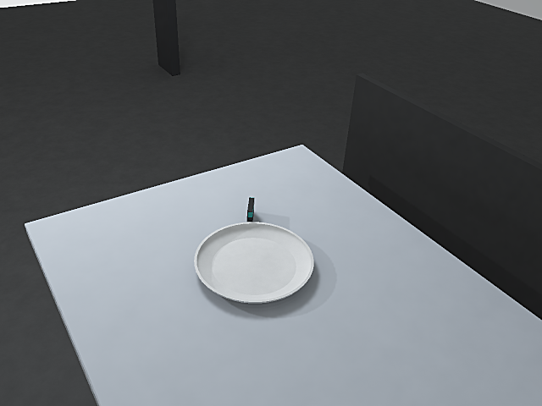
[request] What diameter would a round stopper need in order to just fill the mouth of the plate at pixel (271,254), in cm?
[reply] 20.5 cm
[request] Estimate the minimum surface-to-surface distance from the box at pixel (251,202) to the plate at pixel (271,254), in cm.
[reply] 1.0 cm
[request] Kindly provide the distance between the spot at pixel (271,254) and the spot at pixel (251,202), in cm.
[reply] 13.0 cm
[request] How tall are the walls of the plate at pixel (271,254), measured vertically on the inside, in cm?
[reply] 1.5 cm
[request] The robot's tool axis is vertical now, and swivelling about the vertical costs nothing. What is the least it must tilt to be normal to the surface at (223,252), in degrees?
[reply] 0 degrees
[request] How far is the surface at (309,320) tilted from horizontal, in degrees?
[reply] 0 degrees
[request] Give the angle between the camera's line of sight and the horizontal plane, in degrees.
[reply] 35 degrees
